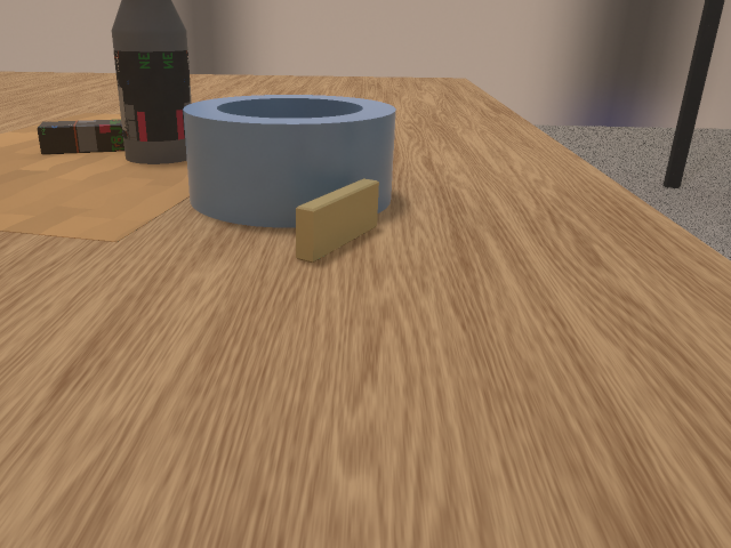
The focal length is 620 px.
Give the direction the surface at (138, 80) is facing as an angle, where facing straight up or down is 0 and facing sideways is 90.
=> 90°.
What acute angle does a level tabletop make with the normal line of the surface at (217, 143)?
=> 0°.
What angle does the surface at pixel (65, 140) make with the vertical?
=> 0°.
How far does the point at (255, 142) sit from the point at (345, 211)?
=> 53 millimeters.
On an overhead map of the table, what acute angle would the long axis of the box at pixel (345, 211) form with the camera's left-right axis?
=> 62°.
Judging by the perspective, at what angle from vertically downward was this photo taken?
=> 67°.
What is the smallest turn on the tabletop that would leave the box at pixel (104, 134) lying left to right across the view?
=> 19°.
